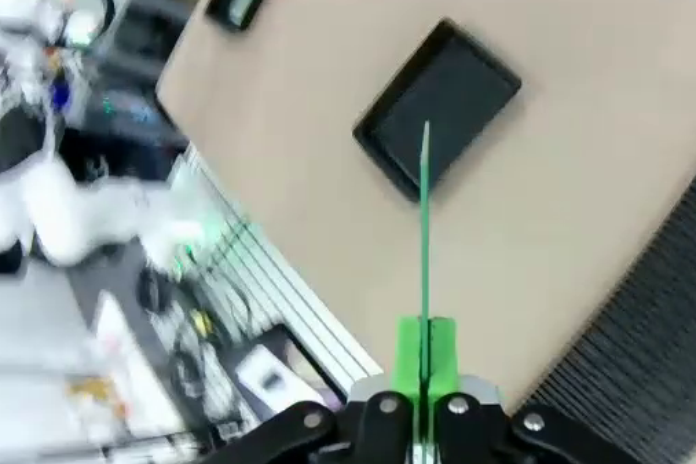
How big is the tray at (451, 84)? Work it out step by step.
Physical size ~ 19.0 cm
Edges: (381, 167), (485, 49)
Size in pixels = sqrt((485 - 381)**2 + (167 - 49)**2) = 157 px
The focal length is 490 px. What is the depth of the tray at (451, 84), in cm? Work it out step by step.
Distance = focal length * physical size / size in pixels = 490 * 19.0 / 157 = 59.3 cm
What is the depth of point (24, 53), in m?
1.908
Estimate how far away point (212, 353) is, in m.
1.003
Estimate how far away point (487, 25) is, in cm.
57.1
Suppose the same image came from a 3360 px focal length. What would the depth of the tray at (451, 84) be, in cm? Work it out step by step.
Distance = focal length * physical size / size in pixels = 3360 * 19.0 / 157 = 406.6 cm
